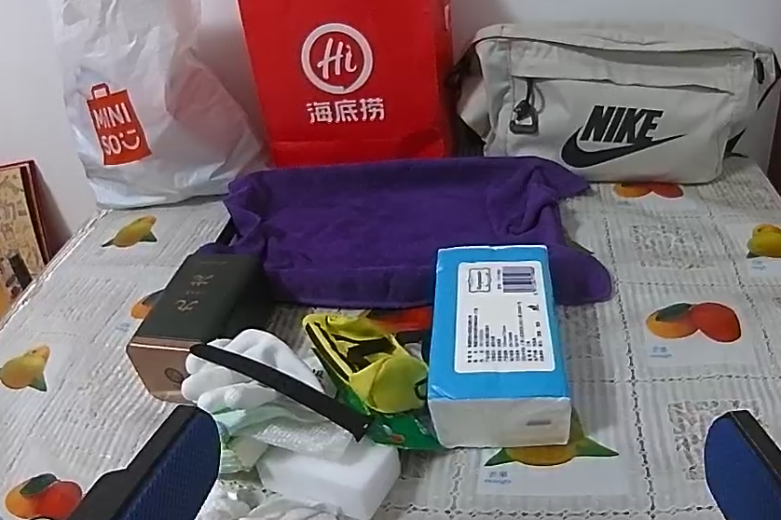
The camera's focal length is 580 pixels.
Prompt: Claim one says the blue tissue pack is the smaller object; claim two says the white Miniso plastic bag at (x=158, y=132) is the smaller object. Which is right, claim one or claim two?
Response: Claim one.

Prompt: Claim one: the blue tissue pack is longer than the white Miniso plastic bag at (x=158, y=132). Claim two: the blue tissue pack is shorter than the white Miniso plastic bag at (x=158, y=132). Which one can be accepted, claim two or claim one?
Response: Claim two.

Prompt: Imagine a barrier running down the left edge of the frame. Which would be nearer to it sideways, the white foam block at (x=355, y=482) or the blue tissue pack?
Response: The white foam block.

